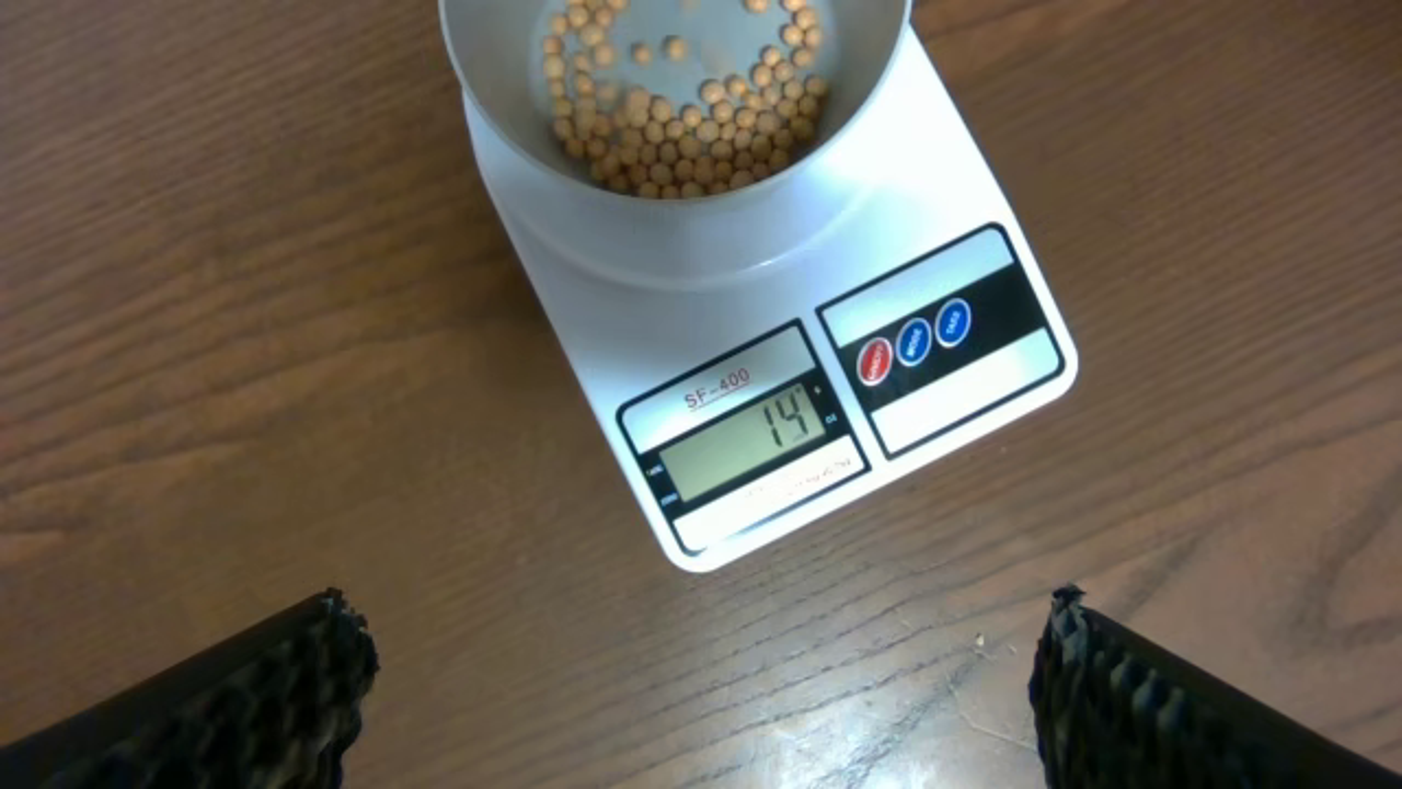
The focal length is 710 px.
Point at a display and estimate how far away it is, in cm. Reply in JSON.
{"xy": [745, 428], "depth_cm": 23.2}
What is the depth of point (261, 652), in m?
0.078
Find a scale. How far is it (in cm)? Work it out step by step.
Pixel: (592, 329)
Endpoints: (564, 346), (976, 146)
Size in pixels = sqrt((976 - 564)**2 + (346 - 146)**2) = 458 px
Real size ~ 15.0 cm
Depth = focal length * real size / size in pixels = 710 * 15.0 / 458 = 23.3 cm
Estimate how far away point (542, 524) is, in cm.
24.9
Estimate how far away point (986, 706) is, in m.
0.239
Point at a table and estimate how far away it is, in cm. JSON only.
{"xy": [220, 329], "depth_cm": 25.9}
